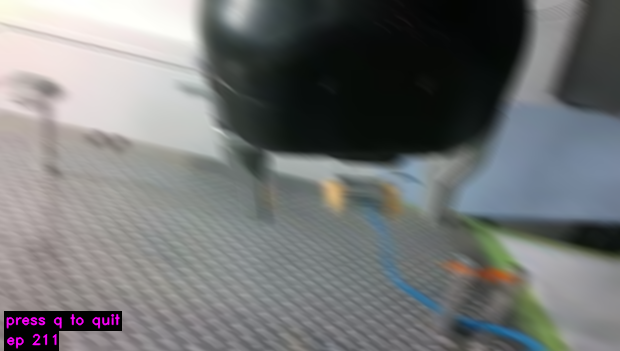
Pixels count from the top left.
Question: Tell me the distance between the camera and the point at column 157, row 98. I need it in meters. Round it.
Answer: 1.08

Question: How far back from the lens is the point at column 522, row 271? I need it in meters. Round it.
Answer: 0.22

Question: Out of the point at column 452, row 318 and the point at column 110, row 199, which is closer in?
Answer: point at column 452, row 318

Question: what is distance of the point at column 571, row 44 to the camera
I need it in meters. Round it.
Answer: 1.20

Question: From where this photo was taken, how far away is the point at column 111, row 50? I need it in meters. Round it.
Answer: 1.04

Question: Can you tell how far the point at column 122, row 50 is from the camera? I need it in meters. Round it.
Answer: 1.04

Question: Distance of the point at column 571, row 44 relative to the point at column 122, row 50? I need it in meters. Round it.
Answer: 1.15

